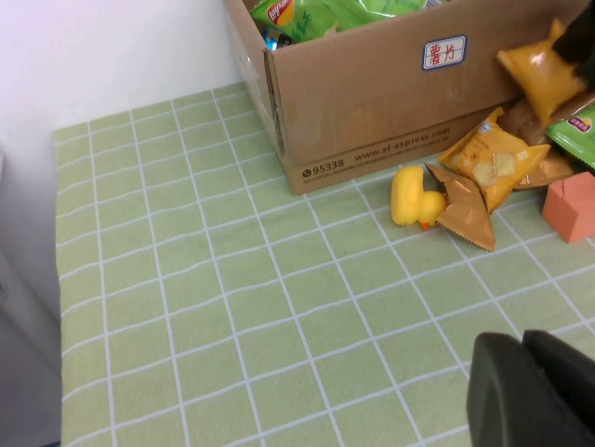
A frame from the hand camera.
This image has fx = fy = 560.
From the viewpoint, pixel (x=90, y=197) is farther than pixel (x=165, y=394) by approximately 159 millimeters.
